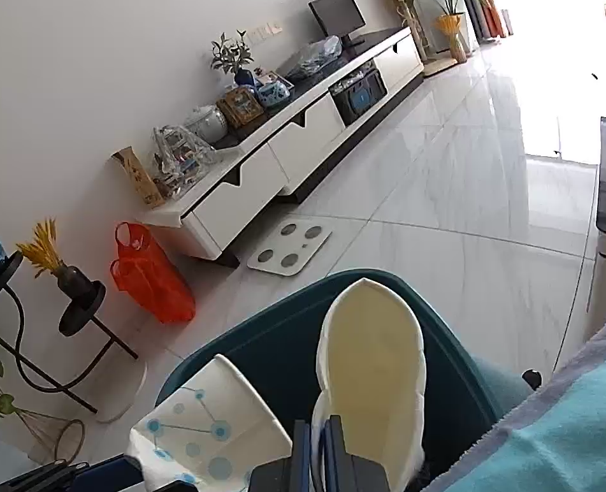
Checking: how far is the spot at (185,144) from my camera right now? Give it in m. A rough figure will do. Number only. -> 1.63
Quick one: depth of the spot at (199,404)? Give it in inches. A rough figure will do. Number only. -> 8
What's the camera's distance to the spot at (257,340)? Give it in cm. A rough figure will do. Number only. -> 28
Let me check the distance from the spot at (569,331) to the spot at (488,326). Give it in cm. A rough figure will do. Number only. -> 23
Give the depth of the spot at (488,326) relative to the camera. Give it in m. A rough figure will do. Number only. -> 0.94
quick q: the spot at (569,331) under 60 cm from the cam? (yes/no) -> no
